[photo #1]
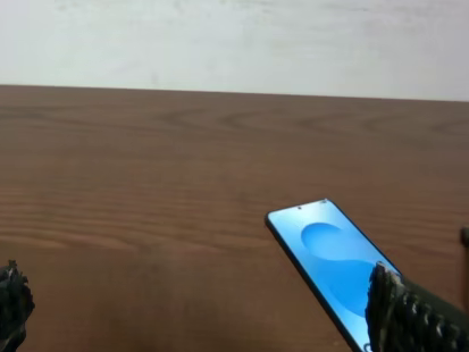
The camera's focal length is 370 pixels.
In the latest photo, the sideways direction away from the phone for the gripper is left.
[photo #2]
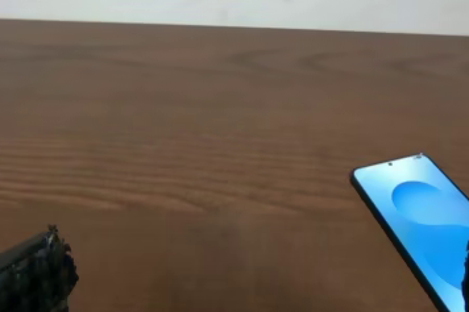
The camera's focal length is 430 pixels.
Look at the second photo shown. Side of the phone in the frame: right.
